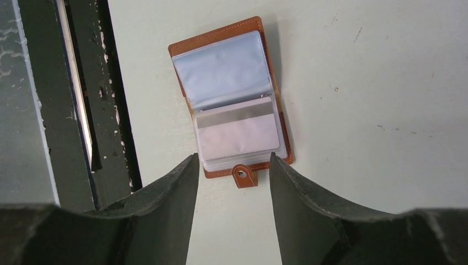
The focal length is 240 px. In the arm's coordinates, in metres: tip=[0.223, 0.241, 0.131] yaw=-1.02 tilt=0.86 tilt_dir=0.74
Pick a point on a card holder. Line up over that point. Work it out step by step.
Card holder: pixel (221, 62)
Spot straight below the gripper: (255, 143)
Offset right in the picture ≈ -0.033 m
Offset up in the picture ≈ 0.084 m
Picture right, in the arm's axes = (cos(yaw), sin(yaw)) = (cos(-1.02), sin(-1.02)) = (0.523, -0.852)
Picture up, in the arm's axes = (-sin(yaw), cos(yaw)) = (0.852, 0.523)
Move = offset right * picture right + offset up * picture up = -0.033 * (0.523, -0.852) + 0.084 * (0.852, 0.523) = (0.054, 0.072) m
Target = tip + move = (0.223, 0.241) + (0.054, 0.072) = (0.277, 0.313) m
Distance to move = sqrt(0.054^2 + 0.072^2) = 0.090 m
Lined up before the move (within 0.02 m)? 0.090 >= 0.02, so no
